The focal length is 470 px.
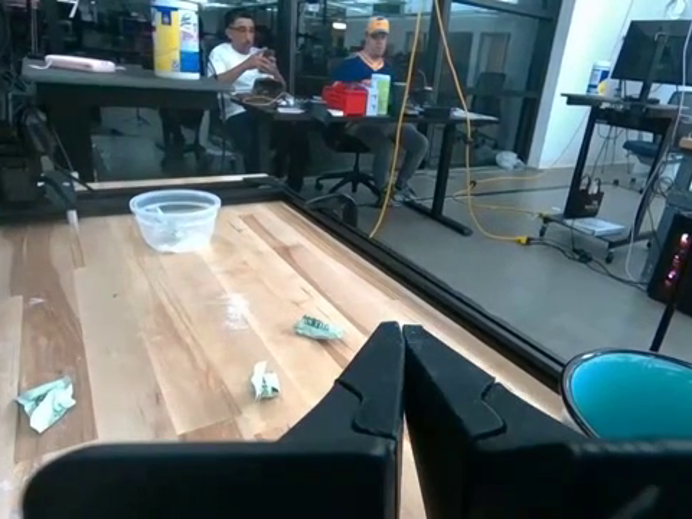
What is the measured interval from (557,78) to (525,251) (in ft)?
7.272

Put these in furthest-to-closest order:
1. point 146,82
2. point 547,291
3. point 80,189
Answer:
point 547,291 → point 146,82 → point 80,189

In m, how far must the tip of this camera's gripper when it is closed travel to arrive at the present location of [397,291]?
0.415

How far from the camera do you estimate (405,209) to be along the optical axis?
12.146ft

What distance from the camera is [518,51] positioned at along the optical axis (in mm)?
4286

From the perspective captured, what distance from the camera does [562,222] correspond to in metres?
3.224

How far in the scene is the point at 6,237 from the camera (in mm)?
584

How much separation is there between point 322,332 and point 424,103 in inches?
116.05

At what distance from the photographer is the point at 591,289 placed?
8.546 feet

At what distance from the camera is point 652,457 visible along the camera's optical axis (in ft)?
0.112

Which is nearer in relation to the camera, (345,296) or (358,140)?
(345,296)

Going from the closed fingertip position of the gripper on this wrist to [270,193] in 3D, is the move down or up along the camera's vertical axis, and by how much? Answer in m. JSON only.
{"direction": "up", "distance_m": 0.132}

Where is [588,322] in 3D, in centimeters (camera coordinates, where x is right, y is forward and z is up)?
(120.4, 225.5, -31.0)

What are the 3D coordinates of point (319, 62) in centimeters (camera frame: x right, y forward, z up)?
(-19.1, 340.4, 143.6)

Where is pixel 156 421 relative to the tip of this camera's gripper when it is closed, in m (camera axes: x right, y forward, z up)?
(-0.143, 0.211, -0.091)

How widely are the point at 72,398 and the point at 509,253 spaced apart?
2.982 meters

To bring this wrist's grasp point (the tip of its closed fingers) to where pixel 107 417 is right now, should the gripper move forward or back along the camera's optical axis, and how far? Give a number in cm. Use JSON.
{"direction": "forward", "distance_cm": 21.1}

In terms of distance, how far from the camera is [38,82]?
3.445 ft

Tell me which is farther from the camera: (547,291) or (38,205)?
(547,291)

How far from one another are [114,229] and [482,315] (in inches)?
19.00

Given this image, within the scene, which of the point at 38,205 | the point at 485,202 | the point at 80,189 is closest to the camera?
the point at 38,205

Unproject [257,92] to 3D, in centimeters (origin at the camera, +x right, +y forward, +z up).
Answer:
(-51.9, 276.3, 98.1)

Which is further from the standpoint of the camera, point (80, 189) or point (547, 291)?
point (547, 291)

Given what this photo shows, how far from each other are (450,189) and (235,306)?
147.15 inches

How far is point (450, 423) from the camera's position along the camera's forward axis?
0.065 metres

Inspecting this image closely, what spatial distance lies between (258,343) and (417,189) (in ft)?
11.476

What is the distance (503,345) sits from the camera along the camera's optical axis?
425mm
